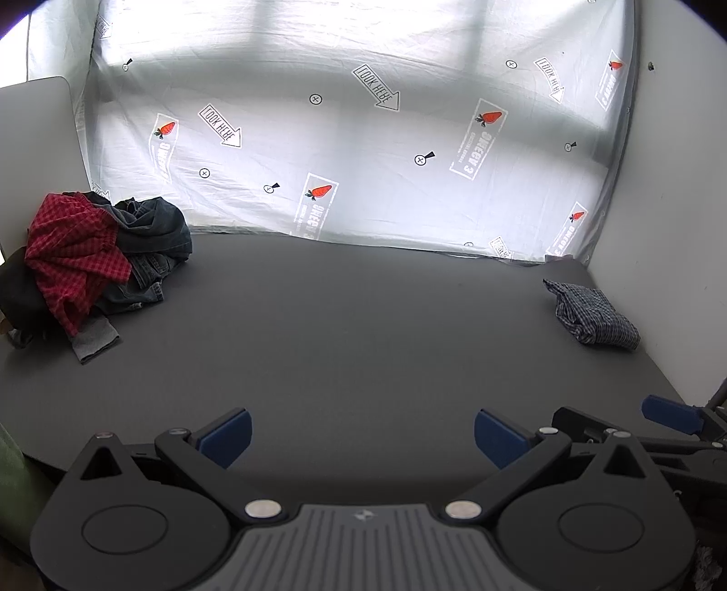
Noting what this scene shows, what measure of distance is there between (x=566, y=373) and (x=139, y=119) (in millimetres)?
1262

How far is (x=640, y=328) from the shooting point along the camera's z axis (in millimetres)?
750

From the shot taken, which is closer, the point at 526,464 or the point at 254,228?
the point at 526,464

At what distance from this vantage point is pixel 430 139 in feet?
2.408

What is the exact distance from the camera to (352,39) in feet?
1.927

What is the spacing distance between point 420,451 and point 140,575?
45.1cm

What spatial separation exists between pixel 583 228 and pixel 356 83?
2.902 ft

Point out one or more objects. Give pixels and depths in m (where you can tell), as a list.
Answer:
- red checked garment [75,255]
- dark grey table [364,318]: 0.674 m
- white wall [673,205]
- folded blue checked garment [591,316]: 0.699 m
- grey panel [37,137]
- white printed sheet [364,137]: 0.733 m

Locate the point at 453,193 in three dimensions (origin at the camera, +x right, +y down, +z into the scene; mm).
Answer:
(242, -367, 837)

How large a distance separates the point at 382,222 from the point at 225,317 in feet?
1.661

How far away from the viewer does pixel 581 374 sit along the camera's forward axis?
632 millimetres

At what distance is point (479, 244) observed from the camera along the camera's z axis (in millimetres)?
971

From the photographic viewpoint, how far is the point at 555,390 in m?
0.581

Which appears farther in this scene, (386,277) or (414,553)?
(386,277)

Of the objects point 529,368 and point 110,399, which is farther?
point 529,368

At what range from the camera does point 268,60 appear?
60.2 cm

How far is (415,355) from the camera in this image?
0.611 meters

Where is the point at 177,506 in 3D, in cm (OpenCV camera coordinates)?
(-3.9, 3.7, 5.6)
